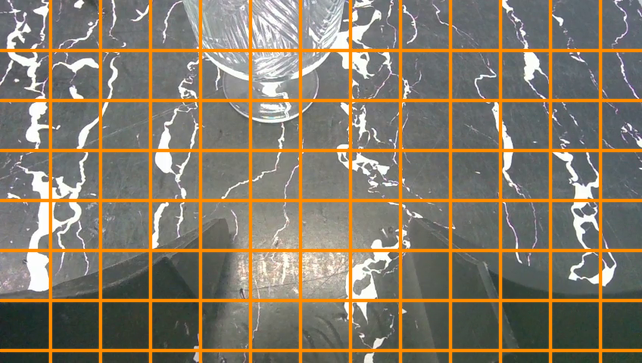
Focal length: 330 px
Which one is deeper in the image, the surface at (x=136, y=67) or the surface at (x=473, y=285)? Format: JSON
{"value": "surface at (x=136, y=67)"}
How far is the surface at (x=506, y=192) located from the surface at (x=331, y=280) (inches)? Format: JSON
{"value_in": 4.5}
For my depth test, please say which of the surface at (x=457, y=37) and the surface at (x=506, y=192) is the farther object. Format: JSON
{"value": "surface at (x=457, y=37)"}
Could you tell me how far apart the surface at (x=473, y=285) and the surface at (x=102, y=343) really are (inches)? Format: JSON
{"value_in": 3.5}
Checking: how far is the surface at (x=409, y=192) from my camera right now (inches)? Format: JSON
{"value_in": 7.2}
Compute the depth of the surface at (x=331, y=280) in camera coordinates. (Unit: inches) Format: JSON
{"value_in": 6.4}
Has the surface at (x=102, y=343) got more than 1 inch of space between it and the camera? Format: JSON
{"value": true}
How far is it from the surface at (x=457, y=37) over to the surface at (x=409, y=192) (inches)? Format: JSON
{"value_in": 4.9}
